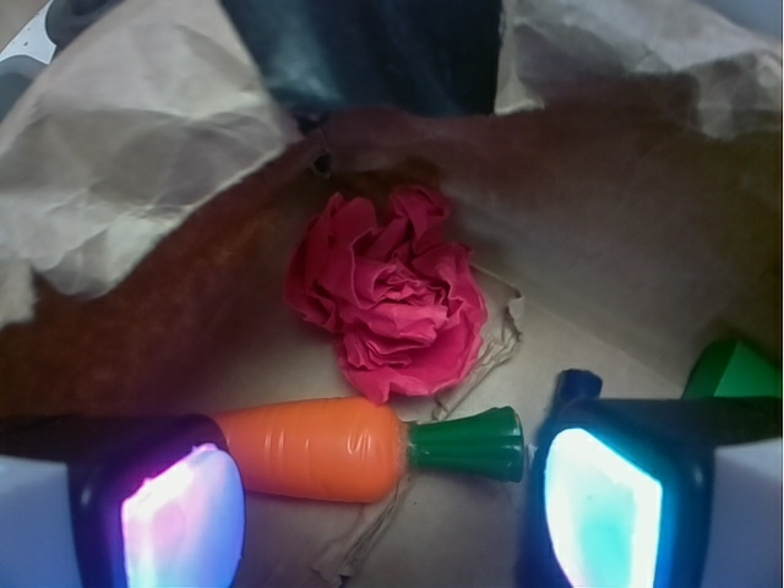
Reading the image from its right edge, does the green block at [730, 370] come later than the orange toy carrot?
no
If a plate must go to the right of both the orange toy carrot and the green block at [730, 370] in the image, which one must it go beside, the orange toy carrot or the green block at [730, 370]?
the green block
